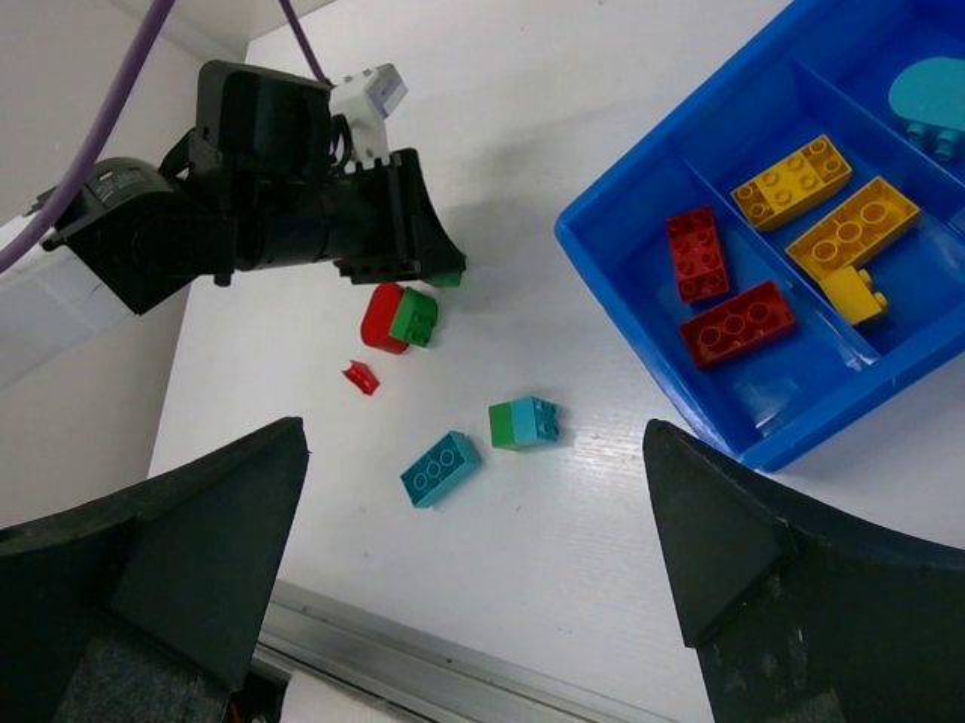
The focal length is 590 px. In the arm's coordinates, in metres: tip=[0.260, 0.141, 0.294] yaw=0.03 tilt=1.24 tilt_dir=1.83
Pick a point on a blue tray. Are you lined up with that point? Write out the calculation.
Blue tray: pixel (819, 68)
Going straight down, the gripper lands at: (740, 497)
Offset right in the picture ≈ 0.087 m
Offset up in the picture ≈ 0.255 m
Picture right, in the arm's axes = (cos(yaw), sin(yaw)) = (cos(0.03), sin(0.03)) = (1.000, 0.030)
Picture up, in the arm's axes = (-sin(yaw), cos(yaw)) = (-0.030, 1.000)
Move = offset right × picture right + offset up × picture up = 0.087 × (1.000, 0.030) + 0.255 × (-0.030, 1.000) = (0.079, 0.258) m
Goal = tip + move = (0.260, 0.141) + (0.079, 0.258) = (0.339, 0.399) m
Distance to move = √(0.079² + 0.258²) = 0.270 m
Lined up (within 0.02 m)? 0.270 ≥ 0.02, so no
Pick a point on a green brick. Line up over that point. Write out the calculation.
Green brick: pixel (416, 315)
Going straight down, the gripper lands at: (740, 497)
Offset right in the picture ≈ -0.242 m
Offset up in the picture ≈ 0.162 m
Picture right, in the arm's axes = (cos(yaw), sin(yaw)) = (cos(0.03), sin(0.03)) = (1.000, 0.030)
Picture up, in the arm's axes = (-sin(yaw), cos(yaw)) = (-0.030, 1.000)
Move = offset right × picture right + offset up × picture up = -0.242 × (1.000, 0.030) + 0.162 × (-0.030, 1.000) = (-0.247, 0.155) m
Goal = tip + move = (0.260, 0.141) + (-0.247, 0.155) = (0.013, 0.296) m
Distance to move = √((-0.247)² + 0.155²) = 0.292 m
Lined up to begin with (within 0.02 m)? 0.292 ≥ 0.02, so no
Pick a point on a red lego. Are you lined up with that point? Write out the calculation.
Red lego: pixel (756, 317)
Going straight down, the gripper lands at: (740, 497)
Offset right in the picture ≈ 0.027 m
Offset up in the picture ≈ 0.107 m
Picture right, in the arm's axes = (cos(yaw), sin(yaw)) = (cos(0.03), sin(0.03)) = (1.000, 0.030)
Picture up, in the arm's axes = (-sin(yaw), cos(yaw)) = (-0.030, 1.000)
Move = offset right × picture right + offset up × picture up = 0.027 × (1.000, 0.030) + 0.107 × (-0.030, 1.000) = (0.024, 0.108) m
Goal = tip + move = (0.260, 0.141) + (0.024, 0.108) = (0.284, 0.249) m
Distance to move = √(0.024² + 0.108²) = 0.111 m
Lined up (within 0.02 m)? 0.111 ≥ 0.02, so no
